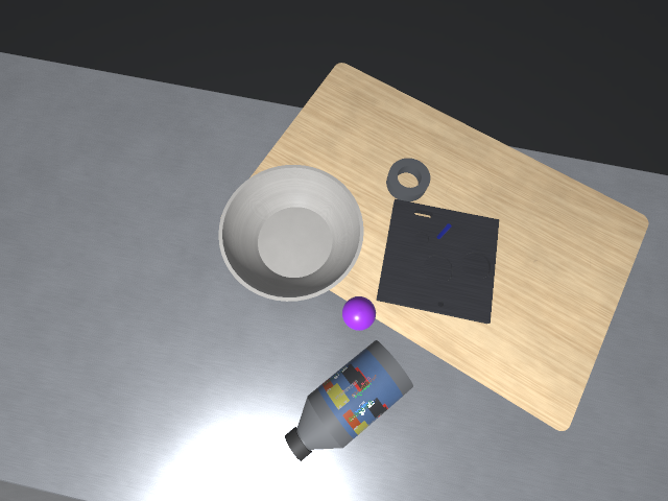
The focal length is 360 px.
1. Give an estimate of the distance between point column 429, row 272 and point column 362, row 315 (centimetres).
11.0 cm
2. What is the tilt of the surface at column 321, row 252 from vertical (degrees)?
90°
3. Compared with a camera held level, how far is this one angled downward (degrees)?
74°
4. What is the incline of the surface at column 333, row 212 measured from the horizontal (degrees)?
49°
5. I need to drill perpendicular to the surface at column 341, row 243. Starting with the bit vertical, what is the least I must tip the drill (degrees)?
49°
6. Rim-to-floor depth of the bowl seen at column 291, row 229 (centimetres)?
4.6 cm
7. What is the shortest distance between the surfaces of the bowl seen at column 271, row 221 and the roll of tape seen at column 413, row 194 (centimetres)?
6.9 cm
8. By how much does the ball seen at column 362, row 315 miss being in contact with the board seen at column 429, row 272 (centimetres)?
1.1 cm
